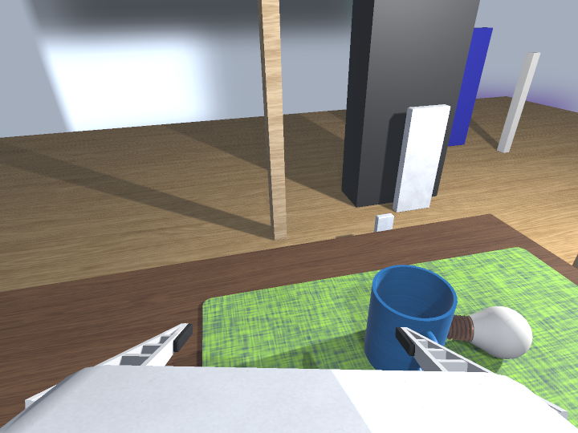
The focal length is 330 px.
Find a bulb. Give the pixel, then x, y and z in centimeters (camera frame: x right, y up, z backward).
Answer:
[494, 331], at (19.7, -11.1, -32.2)

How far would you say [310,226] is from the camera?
6.932 feet

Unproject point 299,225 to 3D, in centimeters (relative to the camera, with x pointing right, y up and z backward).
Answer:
(6.4, -5.9, -212.4)

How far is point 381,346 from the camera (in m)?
0.313

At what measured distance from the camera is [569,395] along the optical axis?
306 mm

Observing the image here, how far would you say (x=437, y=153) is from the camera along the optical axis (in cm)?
208.3

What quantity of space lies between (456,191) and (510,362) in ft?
7.914

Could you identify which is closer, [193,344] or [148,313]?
[193,344]

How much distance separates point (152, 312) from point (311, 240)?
1.599 metres

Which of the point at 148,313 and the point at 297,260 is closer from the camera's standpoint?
the point at 148,313

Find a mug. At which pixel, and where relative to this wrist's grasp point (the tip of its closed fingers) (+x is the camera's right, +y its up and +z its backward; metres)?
(409,300), offset (0.127, -0.040, -0.210)

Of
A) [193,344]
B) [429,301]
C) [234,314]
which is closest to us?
[429,301]

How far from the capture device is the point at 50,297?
0.437m

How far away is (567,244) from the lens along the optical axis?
1.885 meters

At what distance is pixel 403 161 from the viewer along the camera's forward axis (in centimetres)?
206.7

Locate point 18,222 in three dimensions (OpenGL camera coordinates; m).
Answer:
(-1.812, -0.040, -2.245)

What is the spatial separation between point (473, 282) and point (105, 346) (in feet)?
1.486

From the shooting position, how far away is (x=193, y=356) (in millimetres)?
355
